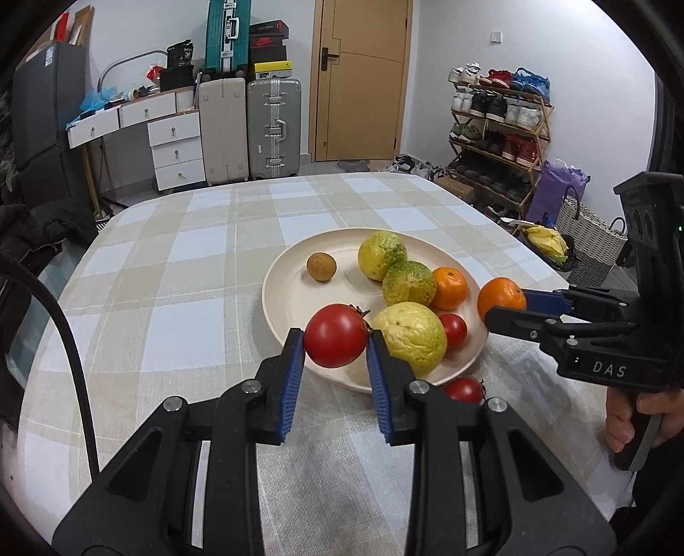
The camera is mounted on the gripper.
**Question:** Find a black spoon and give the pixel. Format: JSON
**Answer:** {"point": null}

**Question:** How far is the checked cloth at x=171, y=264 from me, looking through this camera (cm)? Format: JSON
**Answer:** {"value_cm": 32.0}

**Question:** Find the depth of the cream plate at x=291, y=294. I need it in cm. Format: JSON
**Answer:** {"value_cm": 27.8}

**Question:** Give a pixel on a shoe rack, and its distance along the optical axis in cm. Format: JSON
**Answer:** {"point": [496, 128], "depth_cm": 155.2}

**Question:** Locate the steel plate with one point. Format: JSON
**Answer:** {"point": null}

